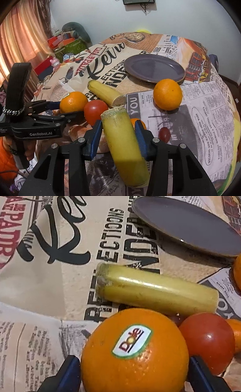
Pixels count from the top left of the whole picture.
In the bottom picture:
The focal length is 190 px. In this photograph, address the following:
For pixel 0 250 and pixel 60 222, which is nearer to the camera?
pixel 0 250

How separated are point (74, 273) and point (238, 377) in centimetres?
17.9

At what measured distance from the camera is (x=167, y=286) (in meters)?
0.154

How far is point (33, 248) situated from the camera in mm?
188

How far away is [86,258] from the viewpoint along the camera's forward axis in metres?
0.203

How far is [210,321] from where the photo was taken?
122 millimetres

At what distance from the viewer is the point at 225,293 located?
0.638ft

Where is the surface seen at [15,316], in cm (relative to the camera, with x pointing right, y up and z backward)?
(-8.8, -1.7, -14.2)

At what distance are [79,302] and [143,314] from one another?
8.3 cm

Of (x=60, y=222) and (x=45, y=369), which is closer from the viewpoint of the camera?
(x=45, y=369)

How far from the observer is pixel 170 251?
23.2cm

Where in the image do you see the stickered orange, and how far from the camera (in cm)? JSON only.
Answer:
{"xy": [134, 362], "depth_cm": 8.2}

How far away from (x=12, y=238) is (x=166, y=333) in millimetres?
221

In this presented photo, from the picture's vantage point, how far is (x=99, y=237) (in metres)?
0.229

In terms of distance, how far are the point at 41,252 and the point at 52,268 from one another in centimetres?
2.5

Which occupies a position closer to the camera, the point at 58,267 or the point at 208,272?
the point at 58,267

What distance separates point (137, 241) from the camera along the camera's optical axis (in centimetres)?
23.3

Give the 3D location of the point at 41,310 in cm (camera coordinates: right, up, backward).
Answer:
(-6.9, -1.4, -15.6)
